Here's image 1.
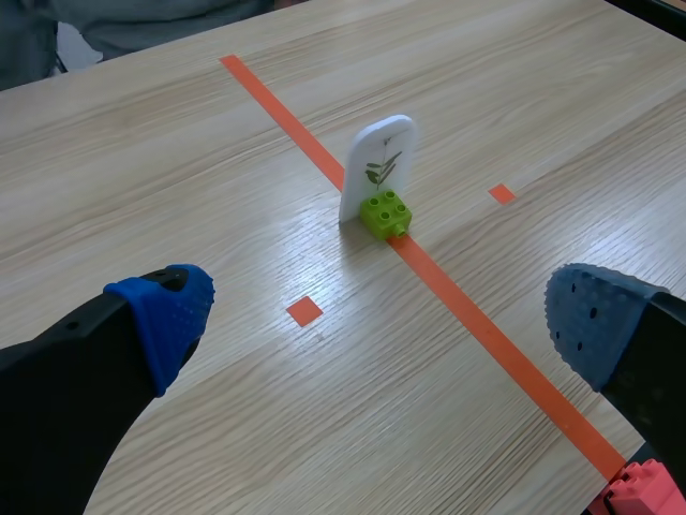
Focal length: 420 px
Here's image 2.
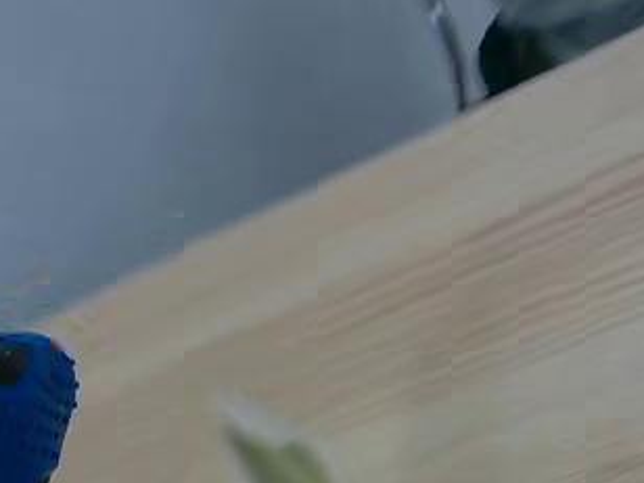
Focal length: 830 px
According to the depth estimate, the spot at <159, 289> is 0.445 m from the camera.
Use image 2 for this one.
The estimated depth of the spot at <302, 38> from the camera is 0.776 m.
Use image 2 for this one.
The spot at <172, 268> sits 0.453 m from the camera.
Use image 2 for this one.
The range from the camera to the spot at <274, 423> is 0.349 m.
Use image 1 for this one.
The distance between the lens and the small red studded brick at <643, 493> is 0.223 m.
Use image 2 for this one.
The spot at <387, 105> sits 0.838 m from the camera.
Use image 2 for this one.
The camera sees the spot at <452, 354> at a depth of 0.332 m.
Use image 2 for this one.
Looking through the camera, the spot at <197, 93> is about 0.758 m away.
